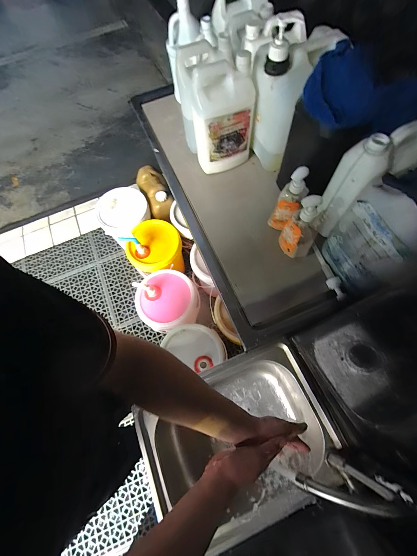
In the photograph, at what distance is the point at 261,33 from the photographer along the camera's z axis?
0.692 metres

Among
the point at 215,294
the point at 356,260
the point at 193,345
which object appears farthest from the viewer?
the point at 215,294

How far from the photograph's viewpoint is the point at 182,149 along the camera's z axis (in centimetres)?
88.1

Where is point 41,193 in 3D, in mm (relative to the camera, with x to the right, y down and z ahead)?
(-1422, -722, 2008)

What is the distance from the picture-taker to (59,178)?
197.0cm

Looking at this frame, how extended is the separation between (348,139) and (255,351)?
0.570 m

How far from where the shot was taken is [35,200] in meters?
1.936

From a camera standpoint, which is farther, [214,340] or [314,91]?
[214,340]

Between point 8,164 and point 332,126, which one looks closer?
point 332,126

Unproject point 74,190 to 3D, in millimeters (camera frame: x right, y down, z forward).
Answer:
(-1127, -732, 1981)

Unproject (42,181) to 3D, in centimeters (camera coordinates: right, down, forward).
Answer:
(-138.9, -80.9, 197.9)

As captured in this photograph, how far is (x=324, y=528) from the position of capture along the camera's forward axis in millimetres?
593

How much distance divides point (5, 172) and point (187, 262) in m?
1.991

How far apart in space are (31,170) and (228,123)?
2.223 meters

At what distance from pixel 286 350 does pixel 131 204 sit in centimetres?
116.6

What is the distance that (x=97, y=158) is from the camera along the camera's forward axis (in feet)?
6.745

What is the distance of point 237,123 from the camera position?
71.4 centimetres

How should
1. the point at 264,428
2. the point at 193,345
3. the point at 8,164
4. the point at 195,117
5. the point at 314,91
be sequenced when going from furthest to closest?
the point at 8,164, the point at 193,345, the point at 195,117, the point at 314,91, the point at 264,428

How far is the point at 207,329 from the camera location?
1.092 m

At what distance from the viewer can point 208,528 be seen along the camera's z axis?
1.095ft

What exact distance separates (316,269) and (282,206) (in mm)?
207

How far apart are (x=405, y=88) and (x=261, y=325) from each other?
1.972 feet

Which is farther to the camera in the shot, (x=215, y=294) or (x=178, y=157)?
(x=215, y=294)
